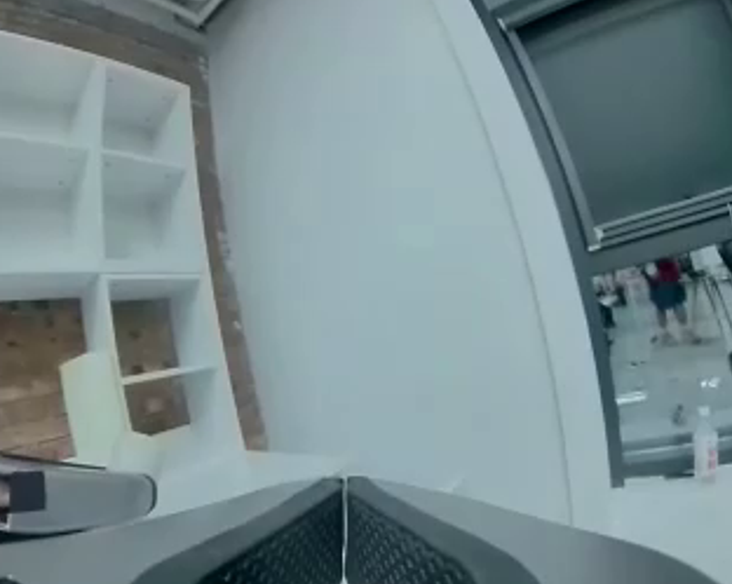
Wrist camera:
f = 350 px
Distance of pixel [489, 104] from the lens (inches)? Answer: Its depth is about 29.8 in.
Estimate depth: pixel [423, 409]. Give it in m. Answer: Close to 0.881 m.
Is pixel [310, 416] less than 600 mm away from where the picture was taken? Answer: Nope
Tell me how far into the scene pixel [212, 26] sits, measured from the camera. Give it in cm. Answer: I'd estimate 136.2 cm.
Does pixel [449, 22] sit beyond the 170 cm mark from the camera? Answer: Nope
